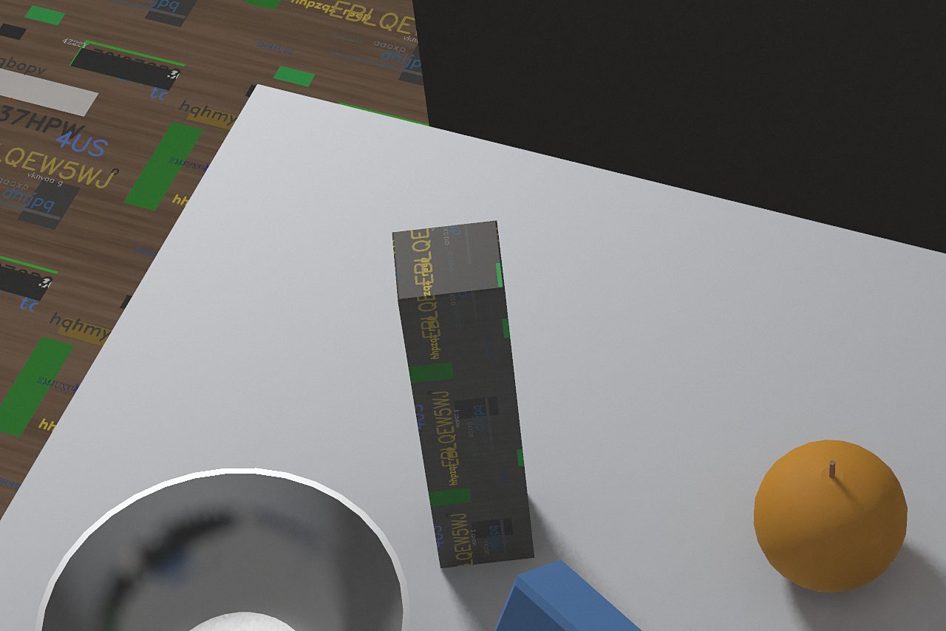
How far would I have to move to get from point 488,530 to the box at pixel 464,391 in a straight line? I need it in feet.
0.4 feet

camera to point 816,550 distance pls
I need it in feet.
3.9 feet

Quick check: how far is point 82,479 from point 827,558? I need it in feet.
1.2 feet

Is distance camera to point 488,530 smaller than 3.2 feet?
no

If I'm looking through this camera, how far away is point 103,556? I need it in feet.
4.1 feet

